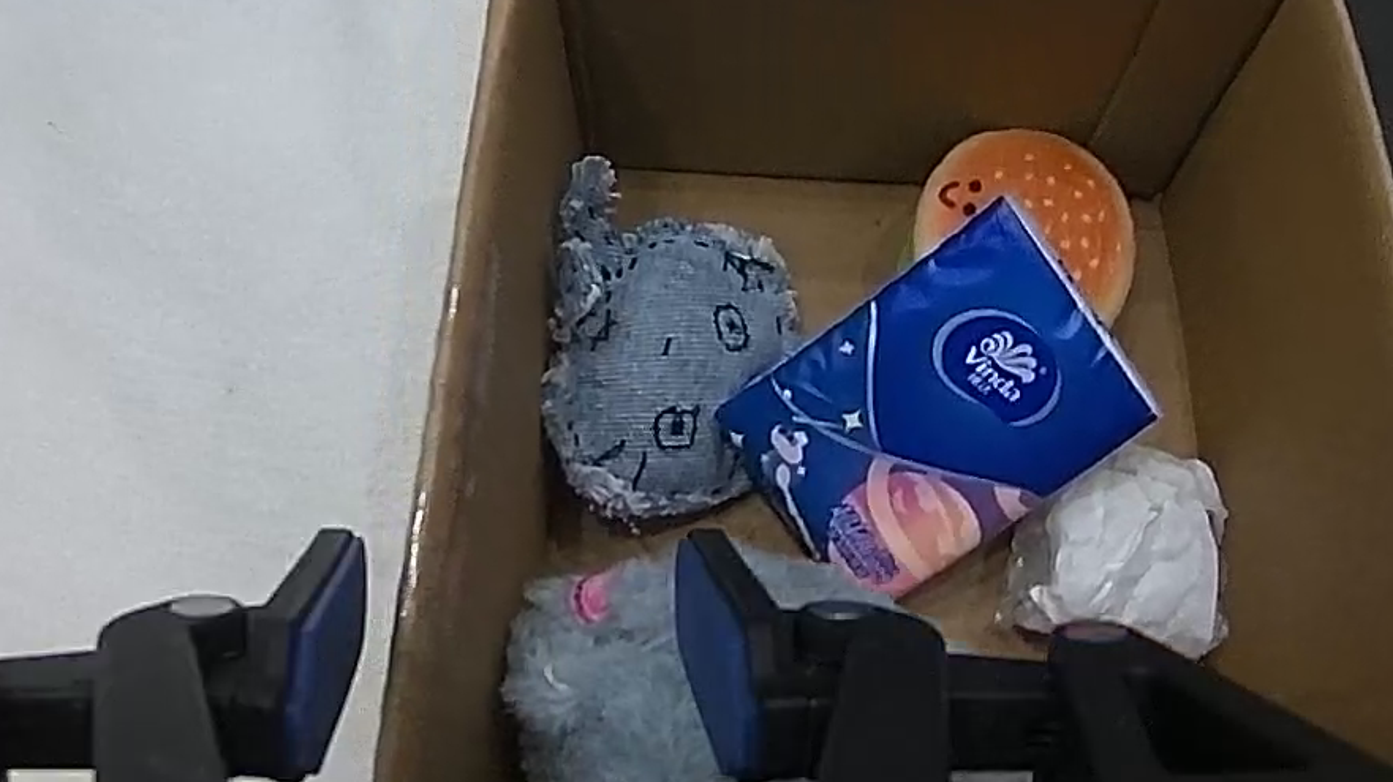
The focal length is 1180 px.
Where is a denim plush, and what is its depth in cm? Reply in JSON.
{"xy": [660, 370], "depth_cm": 22.4}
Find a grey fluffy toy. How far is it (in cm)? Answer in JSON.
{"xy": [620, 725], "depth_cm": 16.3}
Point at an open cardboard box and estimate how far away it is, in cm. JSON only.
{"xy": [478, 236], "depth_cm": 17.5}
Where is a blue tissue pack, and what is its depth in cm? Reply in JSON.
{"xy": [936, 394], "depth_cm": 20.2}
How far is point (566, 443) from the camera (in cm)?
22.1
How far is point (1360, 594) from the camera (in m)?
0.148
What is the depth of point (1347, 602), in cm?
15.1
